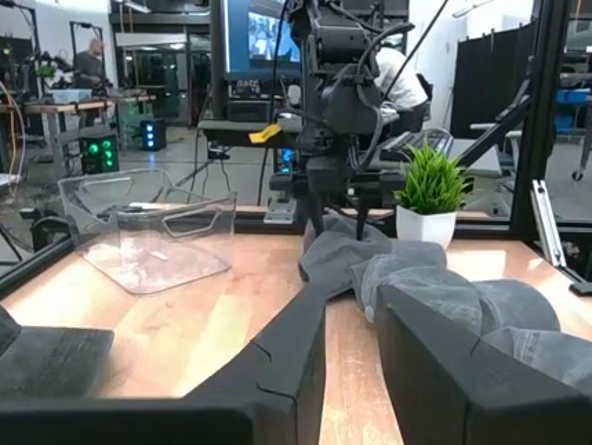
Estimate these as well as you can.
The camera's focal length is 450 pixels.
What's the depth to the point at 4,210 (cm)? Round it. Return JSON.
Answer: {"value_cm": 274}
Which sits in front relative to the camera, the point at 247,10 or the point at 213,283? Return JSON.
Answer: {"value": "point at 213,283"}
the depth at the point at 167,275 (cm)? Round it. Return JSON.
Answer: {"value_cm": 57}
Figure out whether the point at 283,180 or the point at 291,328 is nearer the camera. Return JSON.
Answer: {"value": "point at 291,328"}
